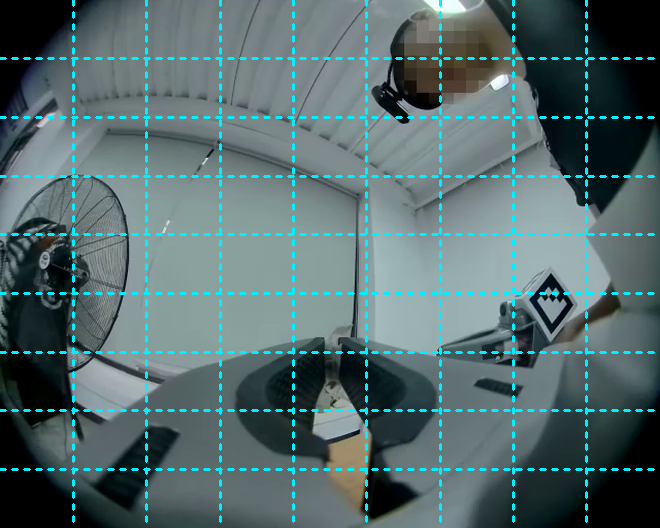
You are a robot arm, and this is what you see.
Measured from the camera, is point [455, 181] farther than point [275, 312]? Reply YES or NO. YES
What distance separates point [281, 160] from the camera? approx. 1.41 metres
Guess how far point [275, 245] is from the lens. approx. 1.21 metres
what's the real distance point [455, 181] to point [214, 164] approx. 2.76 metres
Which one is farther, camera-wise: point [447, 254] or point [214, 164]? point [447, 254]
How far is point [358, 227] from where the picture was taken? approx. 1.73 metres
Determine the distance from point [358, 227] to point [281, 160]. approx. 1.12 metres
